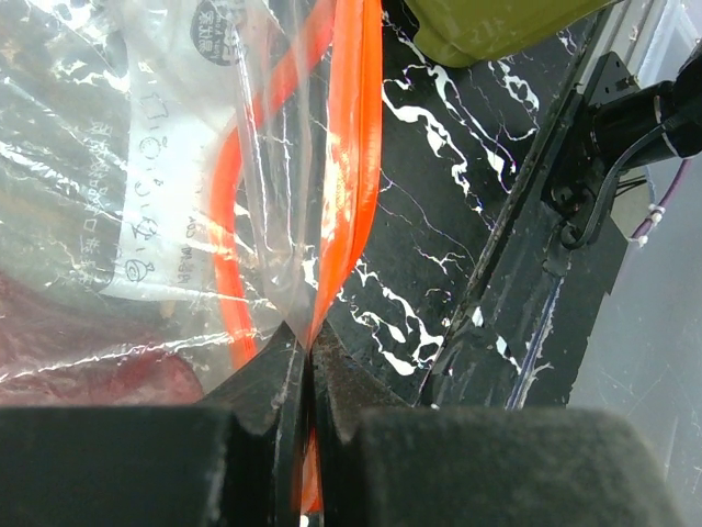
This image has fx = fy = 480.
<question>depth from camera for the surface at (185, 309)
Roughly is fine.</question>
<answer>about 22 centimetres</answer>
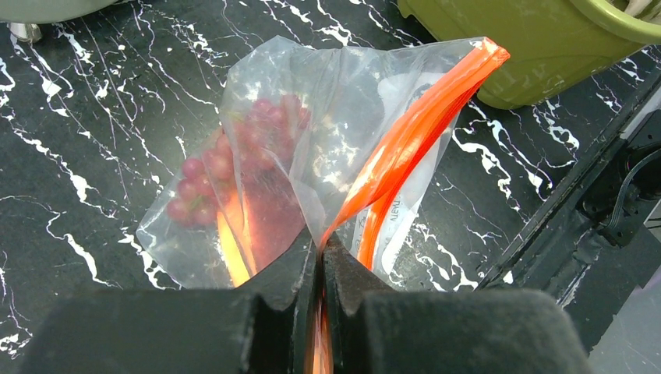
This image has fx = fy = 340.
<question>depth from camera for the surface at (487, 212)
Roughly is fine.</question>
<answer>about 37 centimetres</answer>
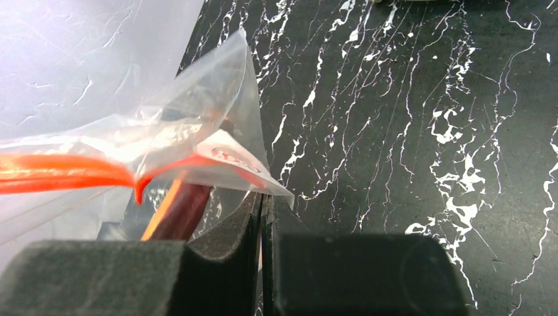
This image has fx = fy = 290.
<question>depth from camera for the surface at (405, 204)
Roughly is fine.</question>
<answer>about 32 centimetres</answer>
